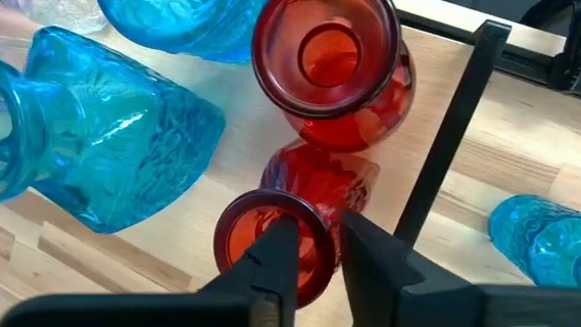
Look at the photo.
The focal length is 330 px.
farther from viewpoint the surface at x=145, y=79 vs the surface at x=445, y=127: surface at x=445, y=127
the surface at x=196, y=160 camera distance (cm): 18.0
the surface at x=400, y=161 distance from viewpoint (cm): 18.9
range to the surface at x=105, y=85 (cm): 12.3
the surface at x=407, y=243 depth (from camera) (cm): 16.1
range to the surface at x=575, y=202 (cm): 29.7
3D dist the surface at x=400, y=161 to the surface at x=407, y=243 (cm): 4.9
